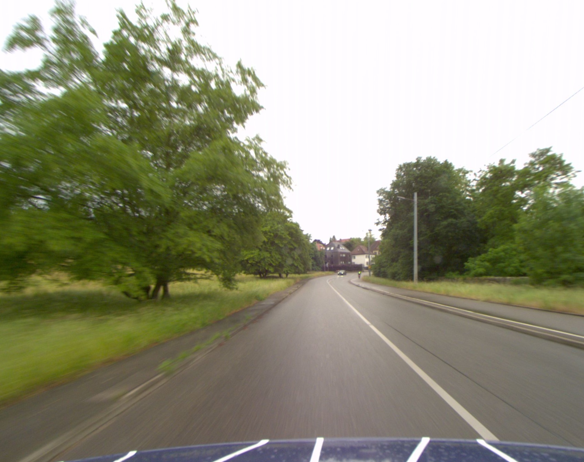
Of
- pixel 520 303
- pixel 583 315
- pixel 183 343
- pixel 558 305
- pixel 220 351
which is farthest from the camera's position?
pixel 520 303

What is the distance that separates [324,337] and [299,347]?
1.32 metres

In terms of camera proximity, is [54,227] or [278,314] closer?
[54,227]

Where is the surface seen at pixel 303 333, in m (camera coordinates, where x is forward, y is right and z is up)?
(8.92, 0.34, -3.01)

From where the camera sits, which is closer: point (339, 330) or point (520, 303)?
point (339, 330)

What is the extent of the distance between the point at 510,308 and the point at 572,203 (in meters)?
7.85

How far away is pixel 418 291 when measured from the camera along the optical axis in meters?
24.2

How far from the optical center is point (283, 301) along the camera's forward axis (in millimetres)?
19745

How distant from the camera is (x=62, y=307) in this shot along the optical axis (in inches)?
644

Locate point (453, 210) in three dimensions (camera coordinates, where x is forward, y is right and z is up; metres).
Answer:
(32.33, 17.19, 2.14)

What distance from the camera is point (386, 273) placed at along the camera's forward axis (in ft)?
194

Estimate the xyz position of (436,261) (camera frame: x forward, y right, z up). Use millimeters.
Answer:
(40503, 19643, -4017)

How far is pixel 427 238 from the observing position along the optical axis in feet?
111

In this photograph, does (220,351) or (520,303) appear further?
(520,303)

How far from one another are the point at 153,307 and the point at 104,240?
475cm

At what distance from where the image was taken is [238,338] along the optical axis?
8.55 m

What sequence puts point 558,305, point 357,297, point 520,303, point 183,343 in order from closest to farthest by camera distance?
point 183,343, point 558,305, point 520,303, point 357,297

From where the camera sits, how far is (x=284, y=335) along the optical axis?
877 centimetres

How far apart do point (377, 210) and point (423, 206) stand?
660 cm

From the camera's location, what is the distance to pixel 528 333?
7080 mm

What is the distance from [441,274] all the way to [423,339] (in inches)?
1178

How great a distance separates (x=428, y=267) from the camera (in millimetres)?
41736

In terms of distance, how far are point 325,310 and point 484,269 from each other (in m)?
17.3
